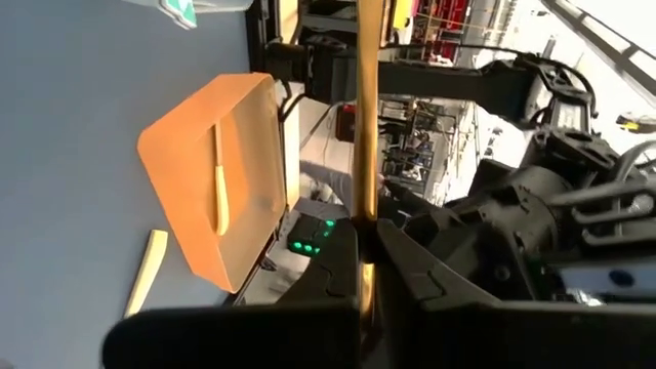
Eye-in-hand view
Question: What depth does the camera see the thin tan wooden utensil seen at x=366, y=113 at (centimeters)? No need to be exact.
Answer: 10 cm

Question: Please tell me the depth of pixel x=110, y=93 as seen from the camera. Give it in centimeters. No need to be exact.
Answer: 29 cm

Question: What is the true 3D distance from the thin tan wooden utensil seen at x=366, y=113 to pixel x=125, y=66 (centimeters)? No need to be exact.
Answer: 28 cm

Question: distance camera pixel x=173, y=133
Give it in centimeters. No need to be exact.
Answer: 32 cm

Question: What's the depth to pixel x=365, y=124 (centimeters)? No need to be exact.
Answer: 10 cm

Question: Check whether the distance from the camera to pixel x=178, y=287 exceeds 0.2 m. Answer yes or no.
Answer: yes

